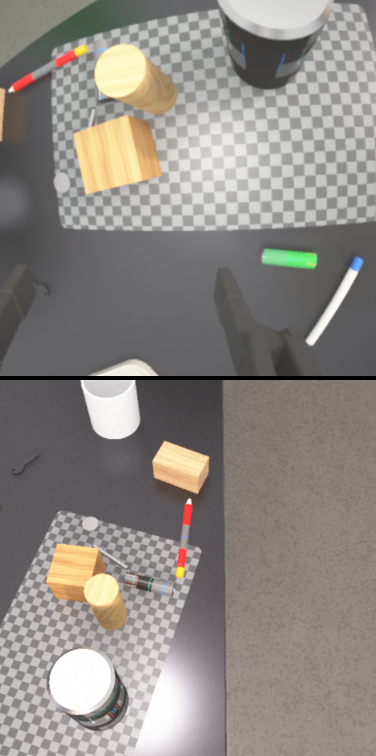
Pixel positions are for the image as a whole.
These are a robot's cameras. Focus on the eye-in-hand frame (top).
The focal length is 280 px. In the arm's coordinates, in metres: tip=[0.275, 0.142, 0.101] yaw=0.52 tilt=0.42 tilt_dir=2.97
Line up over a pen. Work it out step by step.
Pen: pixel (334, 301)
Where the gripper would land: (184, 222)
Error right in the picture: about 0.154 m
Error up in the picture: about -0.072 m
Picture right, in the arm's axes = (cos(yaw), sin(yaw)) = (cos(0.52), sin(0.52)) = (0.868, 0.497)
Picture up, in the arm's axes = (-sin(yaw), cos(yaw)) = (-0.497, 0.868)
Move = error right * picture right + error up * picture up = 0.154 * (0.868, 0.497) + (-0.072) * (-0.497, 0.868) = (0.169, 0.014) m
New position = tip + move = (0.275, 0.142) + (0.169, 0.014) = (0.444, 0.156) m
Length of the move = sqrt(0.169^2 + 0.014^2) = 0.170 m
Lined up before the move (within 0.02 m)? 0.170 >= 0.02, so no
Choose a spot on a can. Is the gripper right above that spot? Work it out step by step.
Can: pixel (272, 20)
Where the gripper would land: (184, 222)
Error right in the picture: about 0.072 m
Error up in the picture: about 0.132 m
Picture right, in the arm's axes = (cos(yaw), sin(yaw)) = (cos(0.52), sin(0.52)) = (0.868, 0.497)
Picture up, in the arm's axes = (-sin(yaw), cos(yaw)) = (-0.497, 0.868)
Move = error right * picture right + error up * picture up = 0.072 * (0.868, 0.497) + 0.132 * (-0.497, 0.868) = (-0.003, 0.150) m
New position = tip + move = (0.275, 0.142) + (-0.003, 0.150) = (0.272, 0.292) m
Length of the move = sqrt((-0.003)^2 + 0.150^2) = 0.150 m
Lined up (within 0.02 m)? 0.150 >= 0.02, so no
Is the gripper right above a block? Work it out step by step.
Block: pixel (117, 153)
Where the gripper would land: (184, 222)
Error right in the picture: about -0.044 m
Error up in the picture: about 0.064 m
Picture right, in the arm's axes = (cos(yaw), sin(yaw)) = (cos(0.52), sin(0.52)) = (0.868, 0.497)
Picture up, in the arm's axes = (-sin(yaw), cos(yaw)) = (-0.497, 0.868)
Move = error right * picture right + error up * picture up = -0.044 * (0.868, 0.497) + 0.064 * (-0.497, 0.868) = (-0.070, 0.034) m
New position = tip + move = (0.275, 0.142) + (-0.070, 0.034) = (0.205, 0.176) m
Length of the move = sqrt((-0.070)^2 + 0.034^2) = 0.078 m
Lined up (within 0.02 m)? 0.078 >= 0.02, so no
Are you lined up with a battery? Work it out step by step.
Battery: pixel (289, 258)
Where the gripper would land: (184, 222)
Error right in the picture: about 0.099 m
Error up in the picture: about -0.026 m
Picture right, in the arm's axes = (cos(yaw), sin(yaw)) = (cos(0.52), sin(0.52)) = (0.868, 0.497)
Picture up, in the arm's axes = (-sin(yaw), cos(yaw)) = (-0.497, 0.868)
Move = error right * picture right + error up * picture up = 0.099 * (0.868, 0.497) + (-0.026) * (-0.497, 0.868) = (0.099, 0.027) m
New position = tip + move = (0.275, 0.142) + (0.099, 0.027) = (0.374, 0.169) m
Length of the move = sqrt(0.099^2 + 0.027^2) = 0.103 m
Lined up (within 0.02 m)? 0.103 >= 0.02, so no
